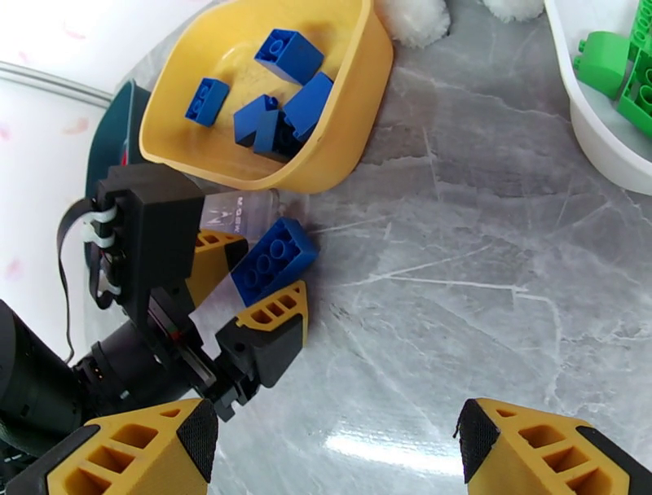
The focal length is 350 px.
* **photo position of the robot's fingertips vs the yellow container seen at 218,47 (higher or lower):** Lower
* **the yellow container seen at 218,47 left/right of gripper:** Left
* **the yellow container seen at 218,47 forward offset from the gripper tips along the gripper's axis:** 0.32 metres
